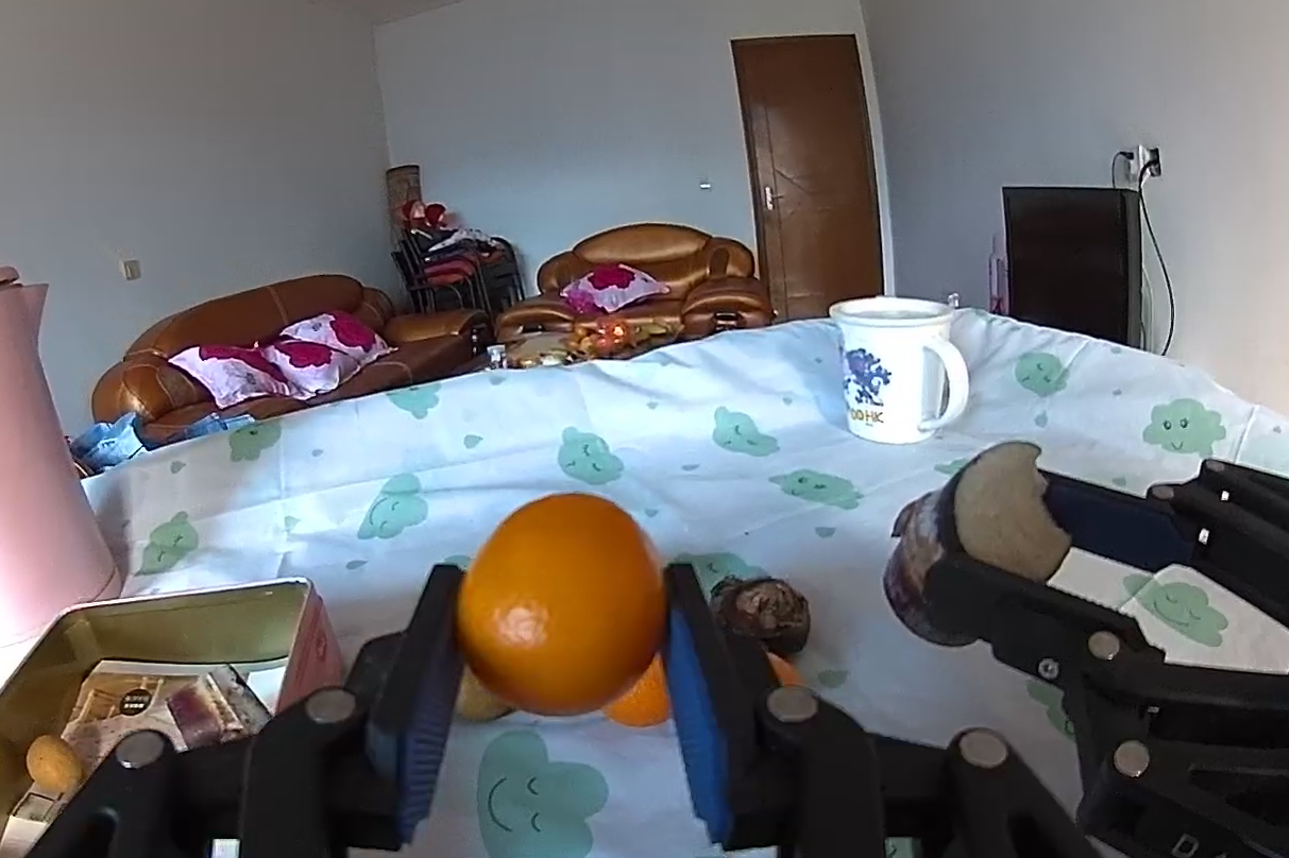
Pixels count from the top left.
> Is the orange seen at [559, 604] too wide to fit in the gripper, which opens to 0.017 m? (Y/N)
Y
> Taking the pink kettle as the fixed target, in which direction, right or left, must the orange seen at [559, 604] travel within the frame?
left
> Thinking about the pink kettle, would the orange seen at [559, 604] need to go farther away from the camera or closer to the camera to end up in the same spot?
farther
